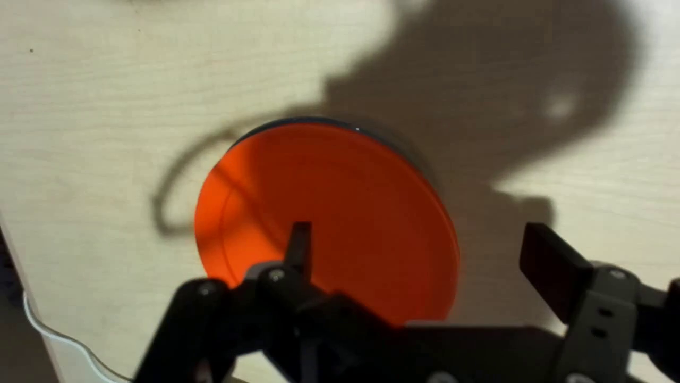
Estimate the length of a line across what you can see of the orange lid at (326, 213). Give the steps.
True size ≈ 13.9 cm
Edges: (203, 185), (457, 244)
Size in pixels = sqrt((457 - 203)^2 + (244 - 185)^2) = 261 px
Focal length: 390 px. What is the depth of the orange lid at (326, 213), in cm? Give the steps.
Distance from the camera = focal length * true size / size in pixels = 390 * 13.9 / 261 = 20.8 cm
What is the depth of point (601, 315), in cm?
9.0
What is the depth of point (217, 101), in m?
0.29
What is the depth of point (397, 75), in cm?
24.9
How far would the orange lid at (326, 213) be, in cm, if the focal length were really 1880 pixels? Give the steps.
Distance from the camera = focal length * true size / size in pixels = 1880 * 13.9 / 261 = 100.1 cm
